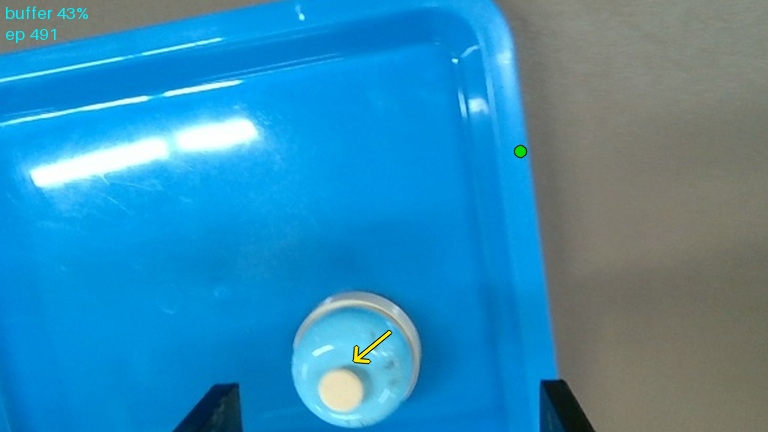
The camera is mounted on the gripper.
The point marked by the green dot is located eleven centimetres from the end effector's fingertips.
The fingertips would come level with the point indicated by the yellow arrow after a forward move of six centimetres.
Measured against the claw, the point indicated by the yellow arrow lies left.
